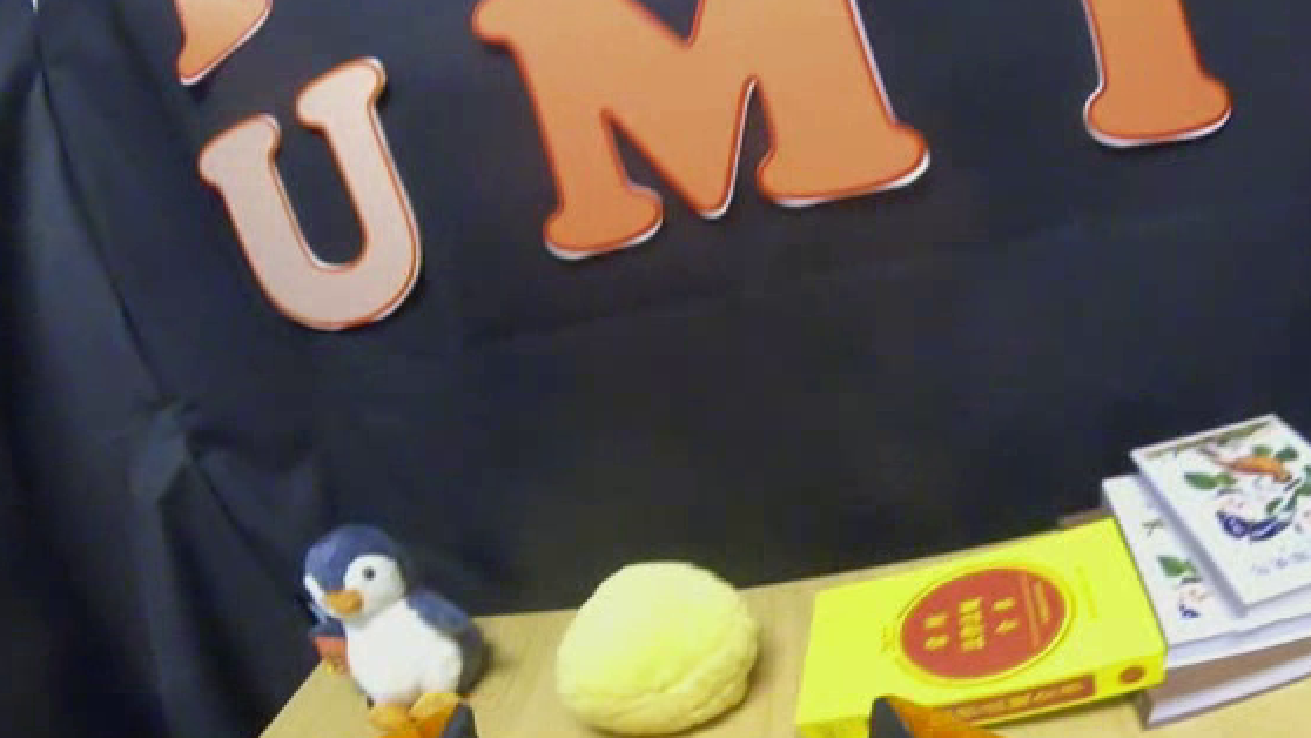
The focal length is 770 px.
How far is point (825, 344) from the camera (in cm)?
71.2
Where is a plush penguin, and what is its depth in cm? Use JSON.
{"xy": [405, 640], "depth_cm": 65.0}
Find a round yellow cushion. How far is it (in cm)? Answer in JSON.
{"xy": [656, 652], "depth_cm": 54.2}
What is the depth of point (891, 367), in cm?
70.4
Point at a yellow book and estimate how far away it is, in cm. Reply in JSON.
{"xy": [999, 635], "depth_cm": 48.0}
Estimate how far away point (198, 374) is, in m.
0.936
